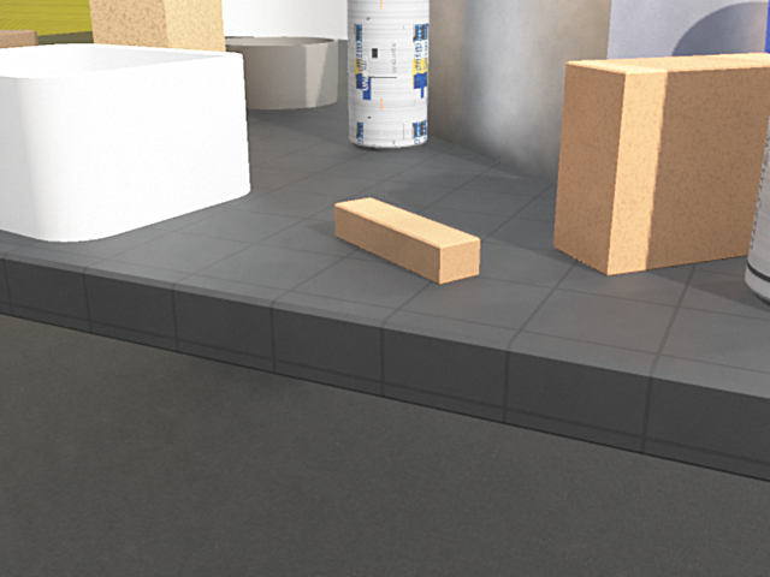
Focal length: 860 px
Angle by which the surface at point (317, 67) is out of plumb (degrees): 2
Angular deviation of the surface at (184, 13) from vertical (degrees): 0
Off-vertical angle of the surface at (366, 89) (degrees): 0
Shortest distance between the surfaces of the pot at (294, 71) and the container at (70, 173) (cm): 22.5
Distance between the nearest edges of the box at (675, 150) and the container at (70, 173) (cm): 17.5
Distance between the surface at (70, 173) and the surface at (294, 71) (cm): 39.3
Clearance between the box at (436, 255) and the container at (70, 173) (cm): 8.7
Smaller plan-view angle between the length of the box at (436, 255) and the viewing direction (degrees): 34
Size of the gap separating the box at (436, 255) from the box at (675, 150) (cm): 4.6
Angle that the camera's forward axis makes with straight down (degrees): 70
